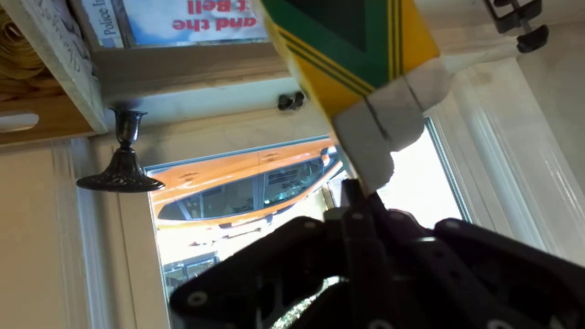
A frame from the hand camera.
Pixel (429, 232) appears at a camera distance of 11.8 cm.
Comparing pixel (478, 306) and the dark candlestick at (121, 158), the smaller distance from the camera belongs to pixel (478, 306).
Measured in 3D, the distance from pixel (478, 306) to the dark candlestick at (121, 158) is 39.6 cm.
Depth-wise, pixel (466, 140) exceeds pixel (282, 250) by 47.6 cm.
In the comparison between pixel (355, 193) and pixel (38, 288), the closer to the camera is pixel (355, 193).
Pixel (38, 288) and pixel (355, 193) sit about 36.9 cm from each other.
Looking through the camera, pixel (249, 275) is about 9.4 cm away.
